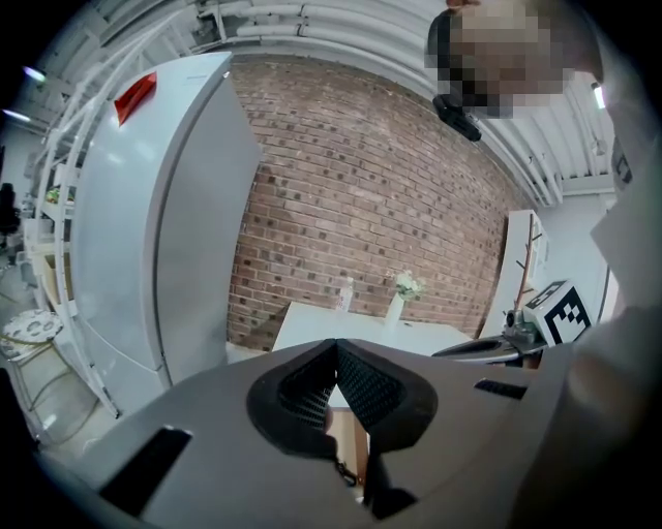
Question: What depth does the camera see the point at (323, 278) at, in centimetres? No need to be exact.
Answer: 86 cm

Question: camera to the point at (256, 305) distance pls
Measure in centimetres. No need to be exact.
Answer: 82 cm

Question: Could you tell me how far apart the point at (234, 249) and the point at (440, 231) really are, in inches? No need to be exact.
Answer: 49 in

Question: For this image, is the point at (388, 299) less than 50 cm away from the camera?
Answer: no

